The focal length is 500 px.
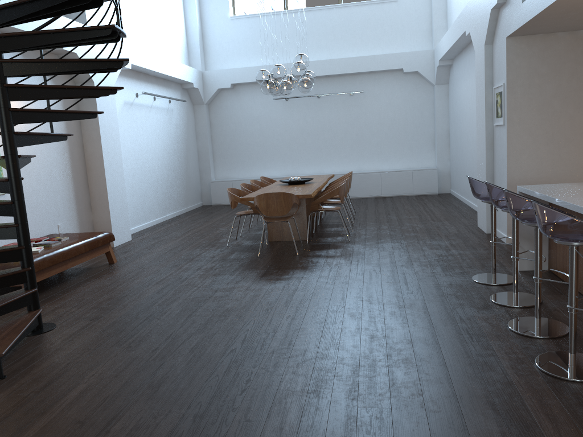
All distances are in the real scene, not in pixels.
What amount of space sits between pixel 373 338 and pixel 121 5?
817 cm

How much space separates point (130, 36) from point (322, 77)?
4.79m

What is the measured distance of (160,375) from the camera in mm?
3266

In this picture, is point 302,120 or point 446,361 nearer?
point 446,361

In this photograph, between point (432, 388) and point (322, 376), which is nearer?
point (432, 388)

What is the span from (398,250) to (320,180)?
9.56 feet

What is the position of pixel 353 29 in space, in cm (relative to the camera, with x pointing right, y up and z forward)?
(150, 454, 1213)

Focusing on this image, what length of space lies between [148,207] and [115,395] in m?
7.21

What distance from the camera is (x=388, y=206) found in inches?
411

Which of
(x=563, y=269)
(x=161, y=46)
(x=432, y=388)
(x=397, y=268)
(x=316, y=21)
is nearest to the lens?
(x=432, y=388)

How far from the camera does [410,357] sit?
3283 millimetres

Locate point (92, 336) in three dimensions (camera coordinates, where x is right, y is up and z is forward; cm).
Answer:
(-160, -95, 407)

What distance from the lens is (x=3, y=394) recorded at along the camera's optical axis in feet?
10.3

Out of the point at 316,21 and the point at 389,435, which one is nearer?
the point at 389,435

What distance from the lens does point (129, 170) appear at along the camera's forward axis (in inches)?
363

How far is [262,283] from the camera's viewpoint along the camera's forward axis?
5280 mm

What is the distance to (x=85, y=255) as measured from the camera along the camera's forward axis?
6.16 m

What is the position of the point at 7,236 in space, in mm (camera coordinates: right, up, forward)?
(-2338, -152, 4150)

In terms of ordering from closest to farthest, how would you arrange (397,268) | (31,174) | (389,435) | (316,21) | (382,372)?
(389,435)
(382,372)
(397,268)
(31,174)
(316,21)

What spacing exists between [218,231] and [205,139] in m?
4.66

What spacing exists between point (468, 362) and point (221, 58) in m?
11.1

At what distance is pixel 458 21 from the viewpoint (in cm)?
851

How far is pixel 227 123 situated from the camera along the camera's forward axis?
42.5 ft
